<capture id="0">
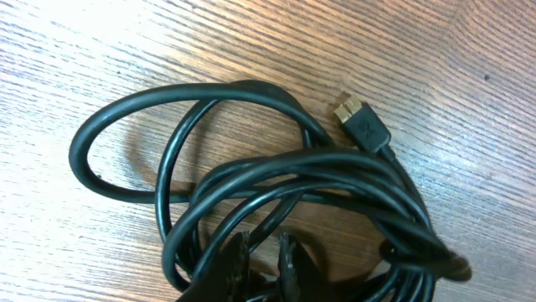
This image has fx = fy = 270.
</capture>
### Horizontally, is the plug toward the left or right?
right

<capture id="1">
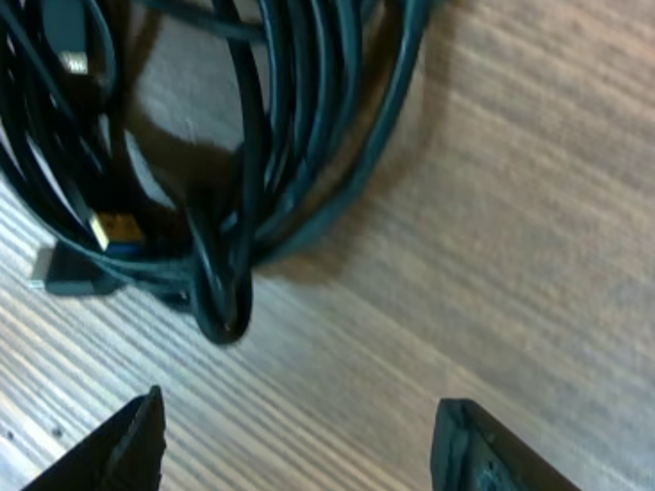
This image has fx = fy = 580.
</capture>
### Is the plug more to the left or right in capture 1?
left

